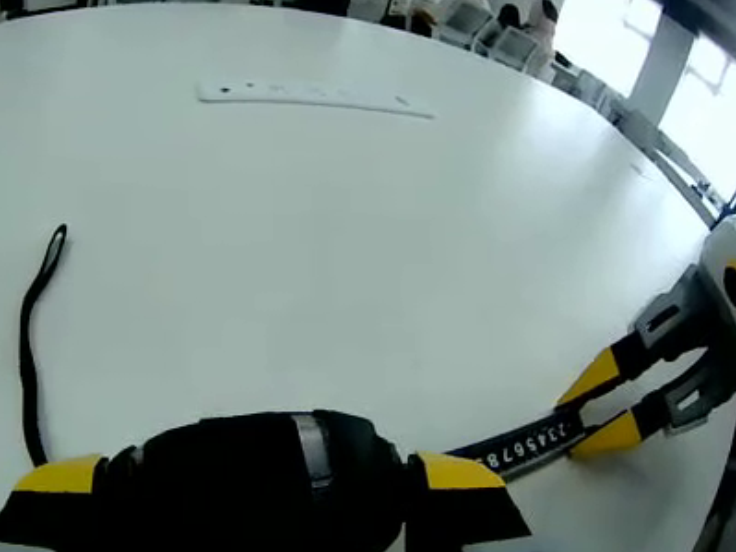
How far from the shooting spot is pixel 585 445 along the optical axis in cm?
20.7

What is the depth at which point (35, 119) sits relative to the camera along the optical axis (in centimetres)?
24.5

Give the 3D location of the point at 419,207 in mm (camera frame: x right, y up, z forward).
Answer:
(44, 56, 322)

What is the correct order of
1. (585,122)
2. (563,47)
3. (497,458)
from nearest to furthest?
(497,458) → (585,122) → (563,47)

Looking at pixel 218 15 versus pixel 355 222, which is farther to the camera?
pixel 218 15

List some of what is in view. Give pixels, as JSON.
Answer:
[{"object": "black tape measure case", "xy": [253, 510]}]

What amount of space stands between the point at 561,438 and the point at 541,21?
378.3cm

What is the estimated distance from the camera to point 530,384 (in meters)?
0.237

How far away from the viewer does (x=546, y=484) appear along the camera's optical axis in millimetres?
192

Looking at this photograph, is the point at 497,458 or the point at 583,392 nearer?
the point at 497,458

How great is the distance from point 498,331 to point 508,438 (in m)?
0.086

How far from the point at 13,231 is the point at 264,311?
174 mm

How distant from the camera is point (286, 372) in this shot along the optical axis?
186mm

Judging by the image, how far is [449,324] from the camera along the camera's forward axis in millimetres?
246

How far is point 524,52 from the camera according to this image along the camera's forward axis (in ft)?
9.374

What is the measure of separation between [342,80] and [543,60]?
3469 mm

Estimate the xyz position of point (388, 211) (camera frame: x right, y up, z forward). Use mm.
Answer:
(17, 50, 303)

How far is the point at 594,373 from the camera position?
214 millimetres
